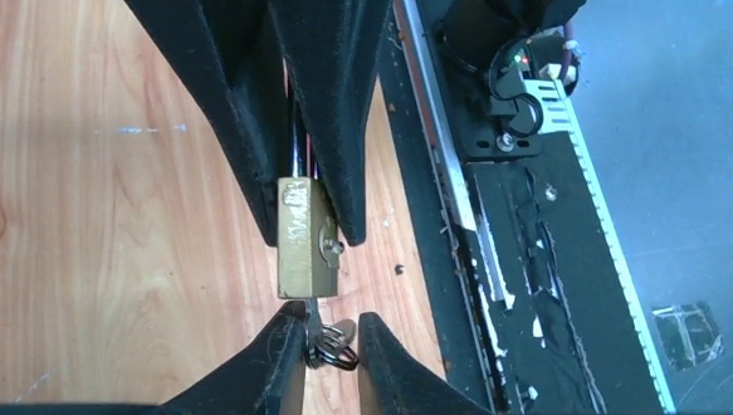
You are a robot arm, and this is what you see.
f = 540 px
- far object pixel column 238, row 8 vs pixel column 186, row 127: Pixel column 186, row 127.
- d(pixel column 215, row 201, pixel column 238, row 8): 24.1 cm.
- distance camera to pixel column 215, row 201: 33.6 cm.
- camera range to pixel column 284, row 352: 10.4 cm.
